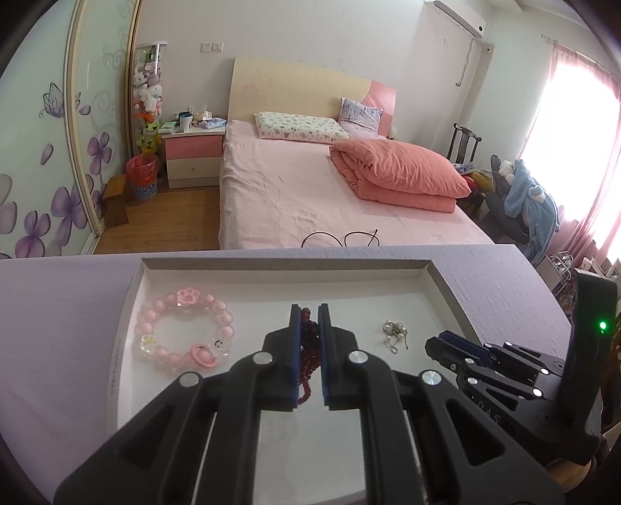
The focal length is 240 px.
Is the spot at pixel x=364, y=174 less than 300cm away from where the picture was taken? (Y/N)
Y
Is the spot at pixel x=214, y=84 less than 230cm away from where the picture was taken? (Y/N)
Y
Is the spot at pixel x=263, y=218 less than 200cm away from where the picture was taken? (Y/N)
Y
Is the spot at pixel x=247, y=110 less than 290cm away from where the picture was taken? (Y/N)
Y
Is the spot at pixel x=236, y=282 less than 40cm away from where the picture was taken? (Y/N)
Y
